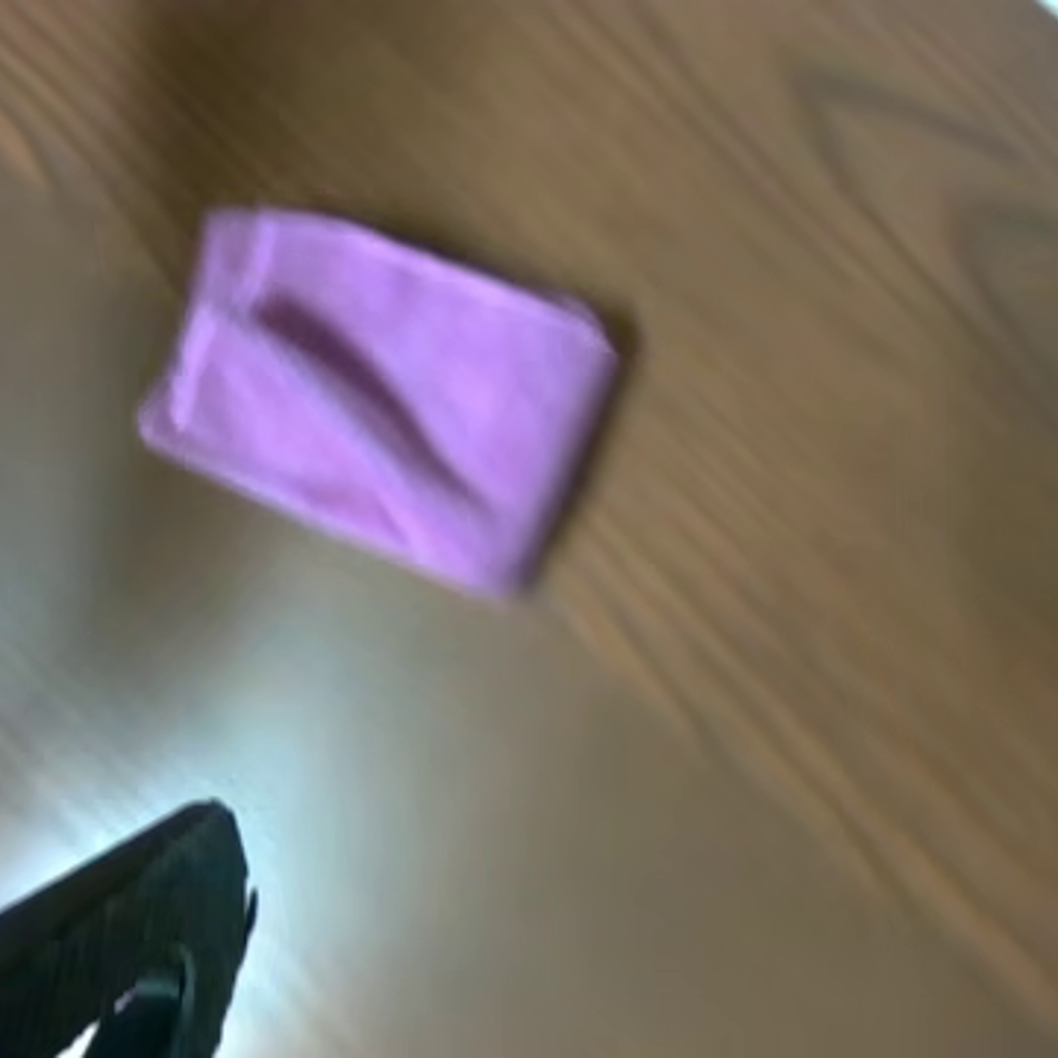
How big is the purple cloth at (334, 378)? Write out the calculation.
True span ≈ 14.5 cm
Endpoints: (187, 325), (573, 465)
Span in the image = sqrt((573 - 187)^2 + (465 - 325)^2) = 411 px
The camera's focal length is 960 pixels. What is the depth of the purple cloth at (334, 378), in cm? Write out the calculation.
Distance from the camera = focal length * true span / span in the image = 960 * 14.5 / 411 = 33.9 cm
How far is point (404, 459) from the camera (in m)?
0.34
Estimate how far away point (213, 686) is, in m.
0.37
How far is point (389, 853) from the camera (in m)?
0.37
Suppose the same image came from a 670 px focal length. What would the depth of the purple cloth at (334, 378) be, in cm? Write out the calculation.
Distance from the camera = focal length * true span / span in the image = 670 * 14.5 / 411 = 23.6 cm
